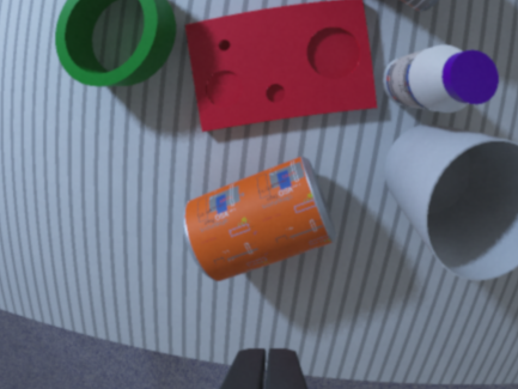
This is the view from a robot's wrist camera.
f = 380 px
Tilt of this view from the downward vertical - 16 degrees
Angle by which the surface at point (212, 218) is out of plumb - 52 degrees
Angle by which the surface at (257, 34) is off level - 0 degrees
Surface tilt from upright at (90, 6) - 0 degrees
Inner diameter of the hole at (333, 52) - 45 millimetres
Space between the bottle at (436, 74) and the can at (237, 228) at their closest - 87 millimetres
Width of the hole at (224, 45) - 10 millimetres
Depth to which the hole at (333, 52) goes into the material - 5 millimetres
